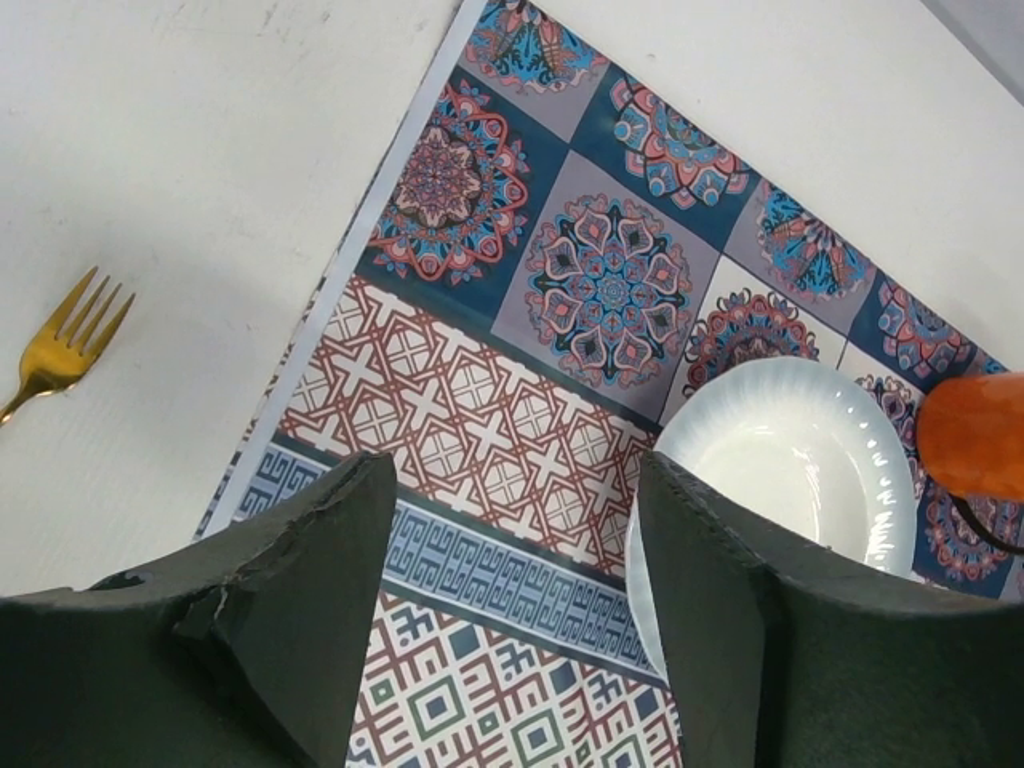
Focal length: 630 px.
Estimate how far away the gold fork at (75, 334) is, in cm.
25.2
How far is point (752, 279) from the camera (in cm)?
39.4
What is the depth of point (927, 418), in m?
0.440
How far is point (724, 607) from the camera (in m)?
0.085
